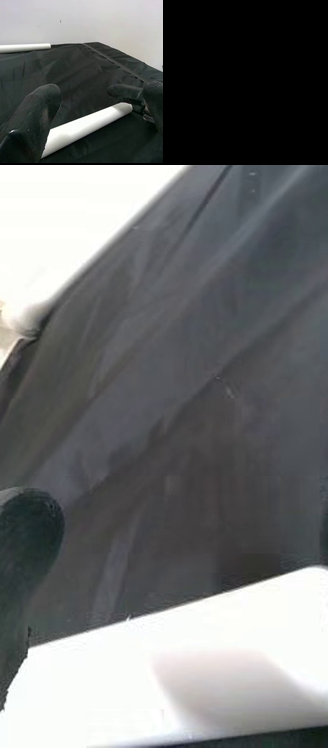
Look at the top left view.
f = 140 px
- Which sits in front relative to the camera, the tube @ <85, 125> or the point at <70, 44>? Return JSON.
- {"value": "tube @ <85, 125>"}
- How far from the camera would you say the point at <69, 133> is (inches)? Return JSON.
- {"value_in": 8.1}
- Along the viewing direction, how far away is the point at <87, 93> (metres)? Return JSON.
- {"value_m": 0.348}
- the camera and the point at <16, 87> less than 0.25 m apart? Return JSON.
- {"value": false}
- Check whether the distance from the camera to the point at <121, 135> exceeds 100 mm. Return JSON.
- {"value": true}
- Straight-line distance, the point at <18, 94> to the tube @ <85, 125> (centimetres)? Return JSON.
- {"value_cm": 19.0}
